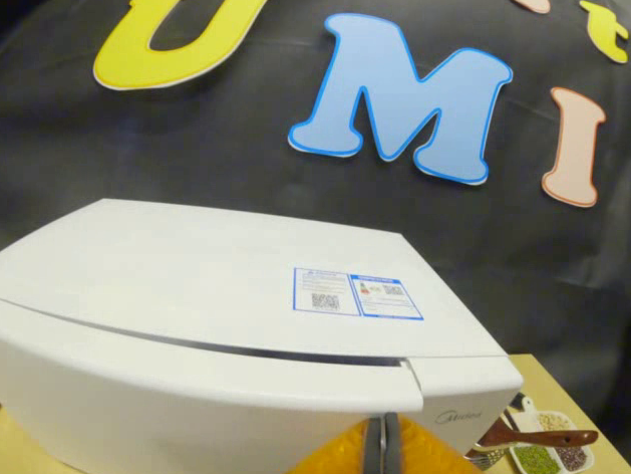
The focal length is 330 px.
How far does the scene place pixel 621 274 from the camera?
21.00 inches

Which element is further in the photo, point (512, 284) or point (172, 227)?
point (512, 284)

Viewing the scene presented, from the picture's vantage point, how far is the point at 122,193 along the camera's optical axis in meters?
0.468

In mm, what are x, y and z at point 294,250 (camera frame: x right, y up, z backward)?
(-19, -13, -278)

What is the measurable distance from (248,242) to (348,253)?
0.300ft

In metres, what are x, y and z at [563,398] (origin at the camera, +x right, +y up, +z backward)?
(0.474, -0.350, -0.409)

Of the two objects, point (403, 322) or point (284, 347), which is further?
point (403, 322)

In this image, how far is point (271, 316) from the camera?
0.178m

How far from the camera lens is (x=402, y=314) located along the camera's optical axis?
20.0cm

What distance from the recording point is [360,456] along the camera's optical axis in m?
0.091

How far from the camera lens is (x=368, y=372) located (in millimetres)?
142

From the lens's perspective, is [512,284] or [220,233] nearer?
[220,233]

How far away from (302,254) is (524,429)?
17.96 inches

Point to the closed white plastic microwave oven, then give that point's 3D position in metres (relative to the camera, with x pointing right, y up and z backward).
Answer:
[207, 341], at (-0.057, -0.057, -0.147)

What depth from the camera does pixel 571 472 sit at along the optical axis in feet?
0.747

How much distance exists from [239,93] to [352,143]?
208 mm

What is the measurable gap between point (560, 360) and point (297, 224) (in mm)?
776

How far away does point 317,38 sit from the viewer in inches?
17.59
